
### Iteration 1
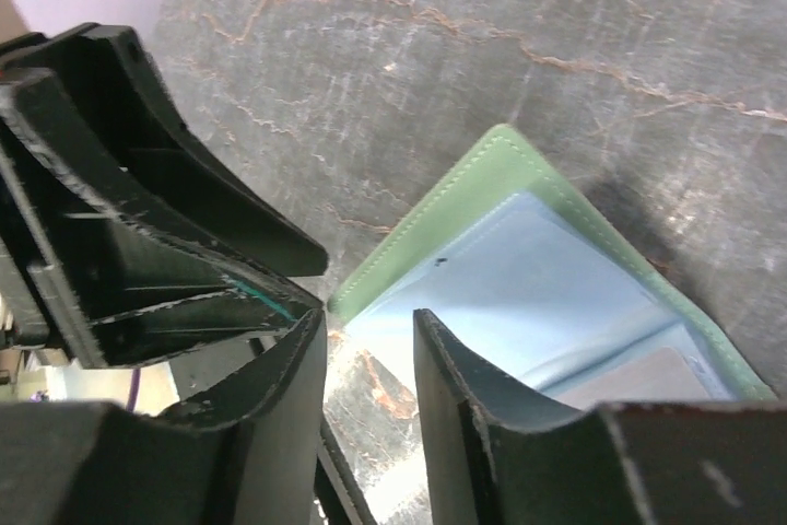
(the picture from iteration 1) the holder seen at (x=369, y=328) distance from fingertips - 0.028 metres.
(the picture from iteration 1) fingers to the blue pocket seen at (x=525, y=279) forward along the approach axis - 0.007 metres.

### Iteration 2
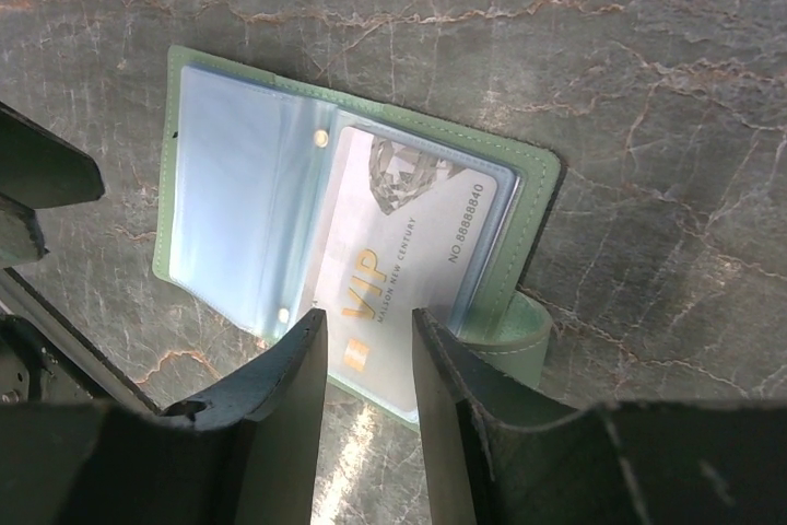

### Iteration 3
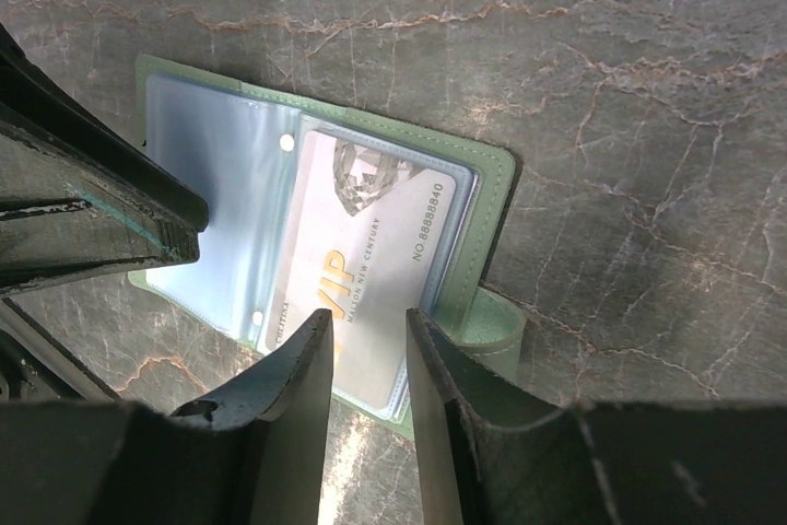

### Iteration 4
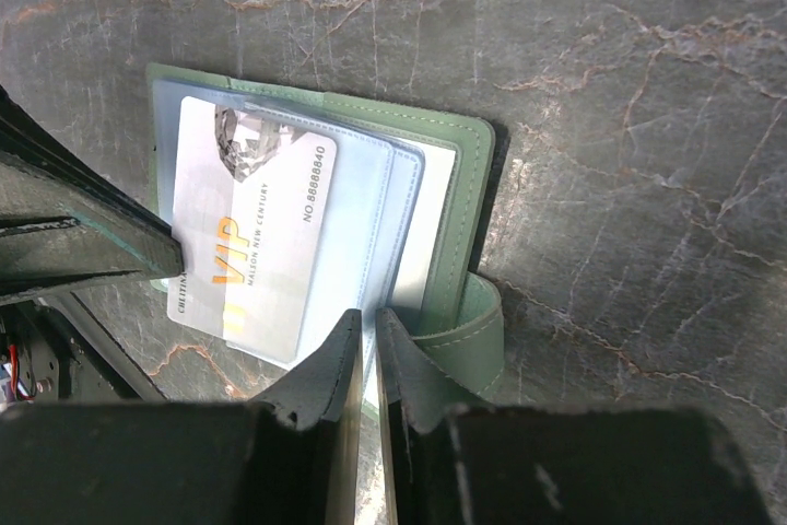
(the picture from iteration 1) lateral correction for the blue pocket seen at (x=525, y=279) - Right.
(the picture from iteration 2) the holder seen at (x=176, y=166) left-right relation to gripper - Left.

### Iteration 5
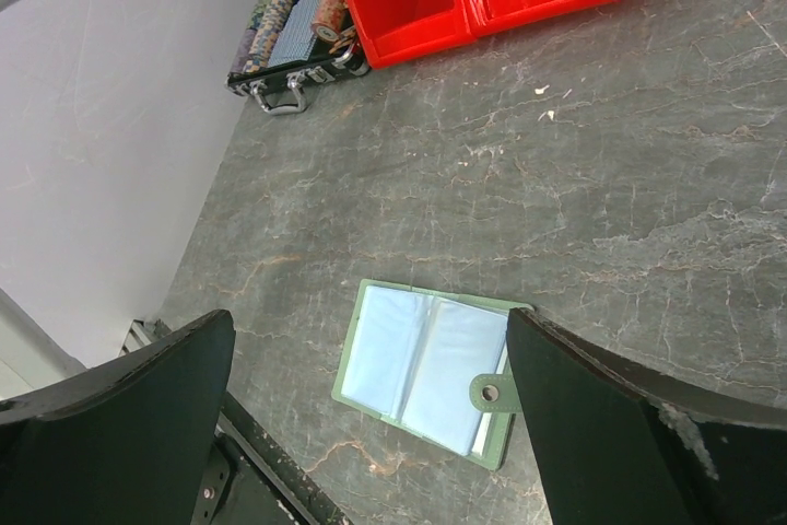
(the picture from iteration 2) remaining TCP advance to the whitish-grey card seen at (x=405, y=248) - 0.019 metres.
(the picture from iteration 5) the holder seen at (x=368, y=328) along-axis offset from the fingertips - 0.120 metres.
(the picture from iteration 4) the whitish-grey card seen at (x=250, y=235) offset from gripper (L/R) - 0.041 metres to the left.
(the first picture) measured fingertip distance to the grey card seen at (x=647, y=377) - 0.086 metres.
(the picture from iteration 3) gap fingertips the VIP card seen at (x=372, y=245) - 0.024 metres.
